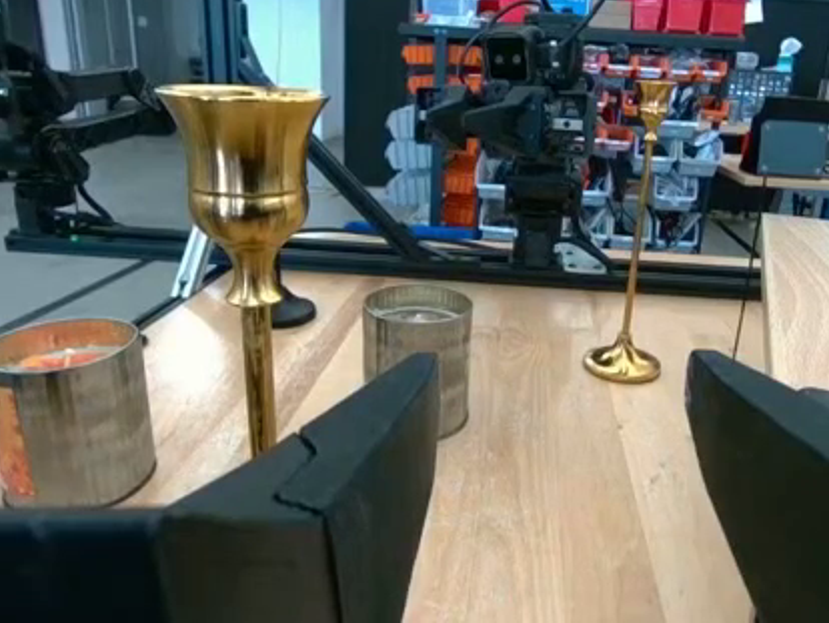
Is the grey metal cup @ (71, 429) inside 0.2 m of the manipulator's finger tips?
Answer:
No
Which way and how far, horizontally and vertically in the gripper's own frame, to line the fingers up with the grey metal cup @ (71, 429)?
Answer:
0.239 m left, 0.148 m down
